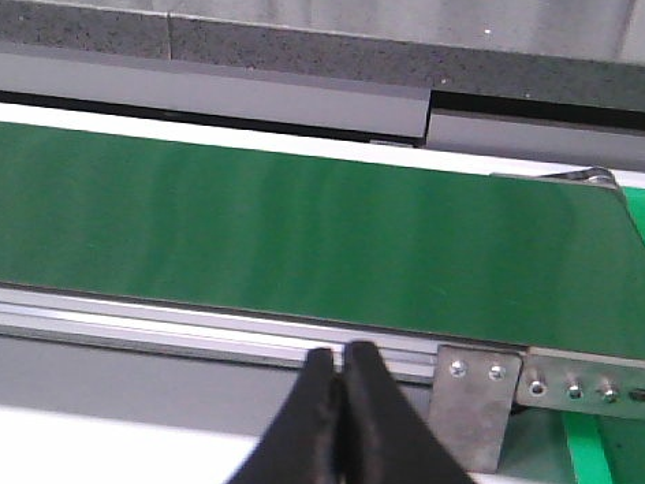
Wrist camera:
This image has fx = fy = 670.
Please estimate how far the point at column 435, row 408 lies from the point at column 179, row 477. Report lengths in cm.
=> Around 11.4 centimetres.
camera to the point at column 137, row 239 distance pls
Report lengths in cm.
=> About 31.8 centimetres.
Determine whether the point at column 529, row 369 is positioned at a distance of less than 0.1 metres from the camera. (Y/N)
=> N
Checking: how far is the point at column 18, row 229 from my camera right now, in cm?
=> 32.0 centimetres, roughly.
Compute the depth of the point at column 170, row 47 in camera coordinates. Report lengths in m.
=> Its depth is about 0.552 metres.
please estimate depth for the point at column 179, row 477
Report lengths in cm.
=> Approximately 29.8 centimetres.
